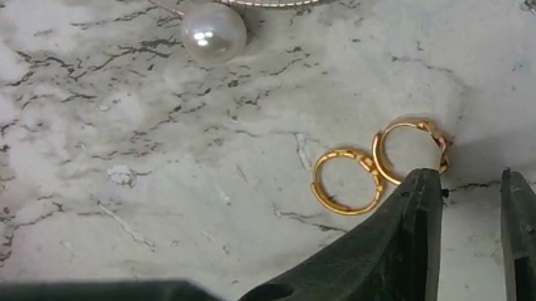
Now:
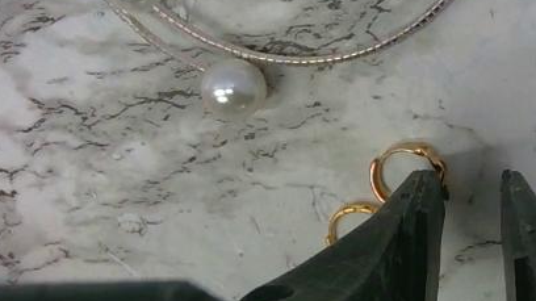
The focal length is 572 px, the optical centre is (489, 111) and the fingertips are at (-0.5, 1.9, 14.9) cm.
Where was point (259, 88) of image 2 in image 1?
[239, 34]
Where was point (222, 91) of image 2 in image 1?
[202, 34]
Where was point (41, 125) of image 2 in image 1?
[29, 78]
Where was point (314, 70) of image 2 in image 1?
[293, 14]
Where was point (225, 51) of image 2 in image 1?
out of view
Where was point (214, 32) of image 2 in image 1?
out of view
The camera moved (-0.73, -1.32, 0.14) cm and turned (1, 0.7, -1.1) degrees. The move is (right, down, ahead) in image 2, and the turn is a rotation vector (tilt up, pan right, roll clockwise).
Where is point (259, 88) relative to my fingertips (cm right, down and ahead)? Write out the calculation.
Match in image 1: (239, 34)
Lens distortion: small
Corrected for the turn = (239, 34) rotated by (-1, -0.7, 1.1) degrees = (233, 39)
Shift in y = 39 - 88 = -49 px
Pixels from centre = 39 - 111 = -72 px
Depth = (focal length · move down - pixels from centre · move ahead) / shift = (572 · (-1.32) - (-72) · 0.14) / (-49) = (-755.04 - (-10.08)) / (-49) = -744.96 / (-49) = 15.2 cm
Right of the camera = (x - centre x) · depth / focal length = (259 - 489) · 15.2 / 572 = -6.1 cm
Down from the camera = (y - centre y) · depth / focal length = (88 - 111) · 15.2 / 572 = -0.6 cm
From the fingertips = (right, down, depth) - fingertips = (-6.1, -0.6, 15.2) - (-0.5, 1.9, 14.9) = (-5.6, -2.5, 0.3) cm
Between the fingers? no
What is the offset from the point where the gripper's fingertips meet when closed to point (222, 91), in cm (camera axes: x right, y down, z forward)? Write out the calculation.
Match in image 1: (202, 34)
Lens distortion: small
Corrected for the turn = (202, 34) rotated by (-1, -0.7, 1.1) degrees = (195, 38)
Shift in y = 38 - 91 = -53 px
Pixels from centre = 38 - 111 = -73 px
Depth = (focal length · move down - pixels from centre · move ahead) / shift = (572 · (-1.32) - (-73) · 0.14) / (-53) = (-755.04 - (-10.22)) / (-53) = -744.82 / (-53) = 14.1 cm
Right of the camera = (x - centre x) · depth / focal length = (222 - 489) · 14.1 / 572 = -6.6 cm
Down from the camera = (y - centre y) · depth / focal length = (91 - 111) · 14.1 / 572 = -0.5 cm
From the fingertips = (right, down, depth) - fingertips = (-6.6, -0.5, 14.1) - (-0.5, 1.9, 14.9) = (-6.1, -2.4, -0.8) cm
Between the fingers? no
